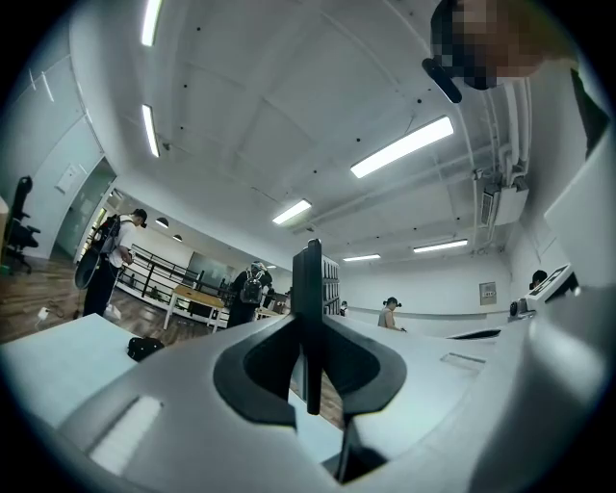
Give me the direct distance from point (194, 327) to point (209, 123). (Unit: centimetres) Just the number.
416.6
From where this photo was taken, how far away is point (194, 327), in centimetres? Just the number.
237.0
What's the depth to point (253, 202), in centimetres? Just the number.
422.8
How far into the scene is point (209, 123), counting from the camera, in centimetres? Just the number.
203.5
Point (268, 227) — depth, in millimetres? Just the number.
4525
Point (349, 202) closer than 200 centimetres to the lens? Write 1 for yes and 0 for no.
0
